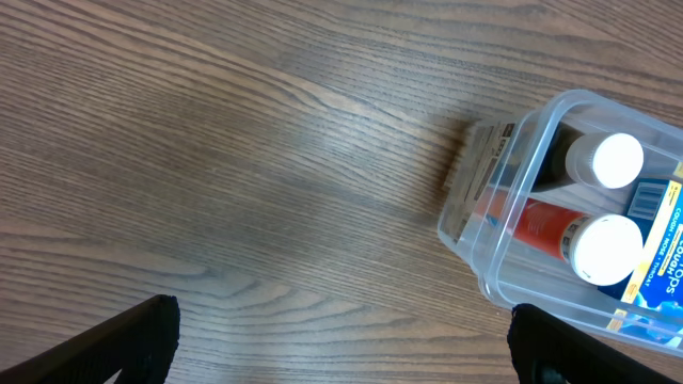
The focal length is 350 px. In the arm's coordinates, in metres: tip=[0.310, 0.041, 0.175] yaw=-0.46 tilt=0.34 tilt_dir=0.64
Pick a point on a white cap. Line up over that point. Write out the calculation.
White cap: at (603, 163)
Spot straight below the gripper: (304, 201)
Gap right in the image ~ 0.150 m
Gap up in the image ~ 0.038 m
Image right, in the arm's axes = (cos(yaw), sin(yaw)) = (cos(-0.46), sin(-0.46)) = (0.896, -0.444)
Image up, in the arm's axes = (-sin(yaw), cos(yaw)) = (0.444, 0.896)
Move = gap right * image right + gap up * image up = 0.150 * (0.896, -0.444) + 0.038 * (0.444, 0.896) = (0.151, -0.033) m
New position = tip + move = (0.310, 0.041) + (0.151, -0.033) = (0.461, 0.008) m
Distance to move = sqrt(0.151**2 + (-0.033)**2) = 0.155 m
Lined up already (within 0.02 m)? 0.155 >= 0.02, so no
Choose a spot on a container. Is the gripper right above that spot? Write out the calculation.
Container: at (523, 276)
Spot straight below the gripper: (304, 201)
Gap right in the image ~ 0.200 m
Gap up in the image ~ -0.074 m
Image right, in the arm's axes = (cos(yaw), sin(yaw)) = (cos(-0.46), sin(-0.46)) = (0.896, -0.444)
Image up, in the arm's axes = (-sin(yaw), cos(yaw)) = (0.444, 0.896)
Move = gap right * image right + gap up * image up = 0.200 * (0.896, -0.444) + (-0.074) * (0.444, 0.896) = (0.146, -0.155) m
New position = tip + move = (0.310, 0.041) + (0.146, -0.155) = (0.456, -0.114) m
Distance to move = sqrt(0.146**2 + (-0.155)**2) = 0.213 m
Lined up (within 0.02 m)? 0.213 >= 0.02, so no
